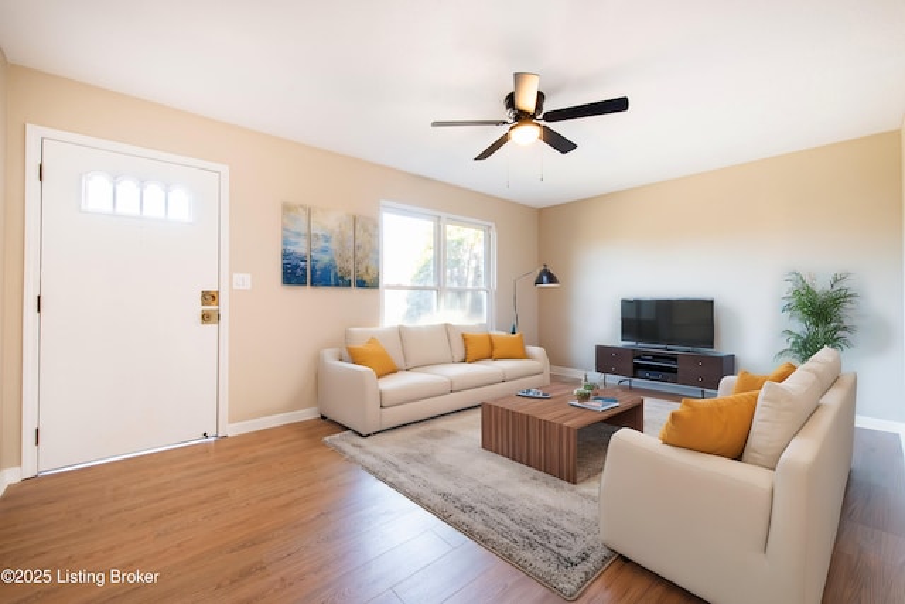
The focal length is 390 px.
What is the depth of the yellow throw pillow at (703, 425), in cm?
147.9
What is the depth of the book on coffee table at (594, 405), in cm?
283.0
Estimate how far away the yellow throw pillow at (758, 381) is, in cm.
207.5
